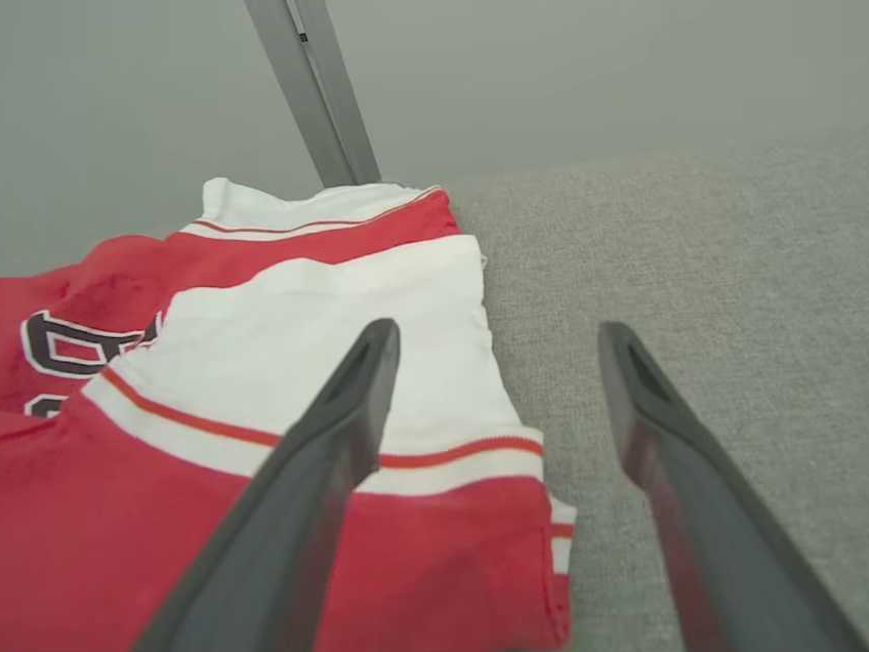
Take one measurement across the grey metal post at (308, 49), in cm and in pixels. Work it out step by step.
Physical size ≈ 7.5 cm
Opposite edges: (271, 62), (336, 41)
Size in pixels = √((336 - 271)² + (62 - 41)²) = 68 px
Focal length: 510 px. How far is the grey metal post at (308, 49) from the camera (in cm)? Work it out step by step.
Depth = focal length × physical size / size in pixels = 510 × 7.5 / 68 = 56.2 cm
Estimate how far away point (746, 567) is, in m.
0.06
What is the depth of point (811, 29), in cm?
49.7
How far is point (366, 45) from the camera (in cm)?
52.2
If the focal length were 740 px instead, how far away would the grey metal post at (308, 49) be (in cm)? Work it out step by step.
Depth = focal length × physical size / size in pixels = 740 × 7.5 / 68 = 81.6 cm
